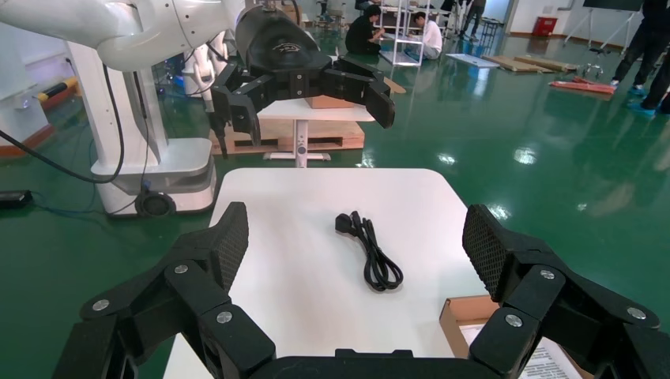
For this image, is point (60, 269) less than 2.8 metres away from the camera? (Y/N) Y
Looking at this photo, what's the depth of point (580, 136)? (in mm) 3059 millimetres from the camera.
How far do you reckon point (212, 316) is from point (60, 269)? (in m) Around 1.980 metres, point to point.
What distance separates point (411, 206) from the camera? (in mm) The camera is 792 millimetres from point (411, 206).
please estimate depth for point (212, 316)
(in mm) The camera is 82 millimetres from point (212, 316).
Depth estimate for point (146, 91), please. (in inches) Somewhere near 67.5 inches.
